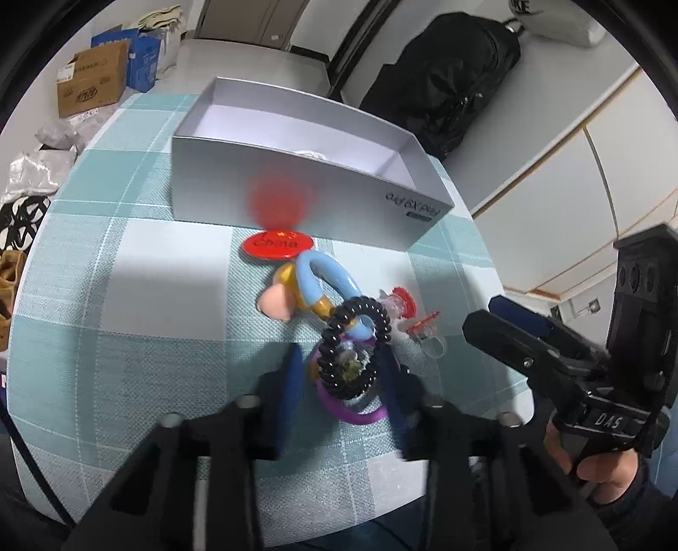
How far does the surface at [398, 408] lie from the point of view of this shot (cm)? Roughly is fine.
8 cm
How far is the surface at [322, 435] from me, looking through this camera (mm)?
122 mm
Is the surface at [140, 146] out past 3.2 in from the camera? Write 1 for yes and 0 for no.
1
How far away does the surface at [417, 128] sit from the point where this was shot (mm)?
428 mm
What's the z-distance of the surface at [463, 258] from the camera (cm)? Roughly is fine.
25 cm
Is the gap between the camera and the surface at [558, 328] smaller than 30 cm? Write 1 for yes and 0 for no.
1
